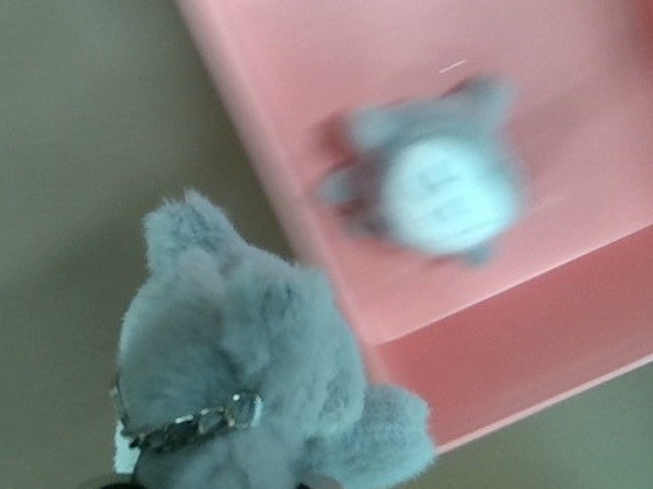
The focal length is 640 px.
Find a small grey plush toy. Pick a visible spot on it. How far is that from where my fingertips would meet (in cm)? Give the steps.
Where the fingertips would meet: at (216, 443), depth ≈ 16.4 cm
Small grey plush toy: at (432, 184), depth ≈ 32.1 cm
Ahead = object depth - fingertip depth = 32.1 - 16.4 = 15.7 cm
Right of the fingertips ≈ 9.8 cm
Down from the fingertips ≈ -7.3 cm
Straight-line distance = √(ahead² + right² + down²) = √(15.7² + 9.8² + (-7.3)²) = 19.9 cm
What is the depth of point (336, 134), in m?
0.38
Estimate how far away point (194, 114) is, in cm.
36.8
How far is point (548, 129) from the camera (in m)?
0.39
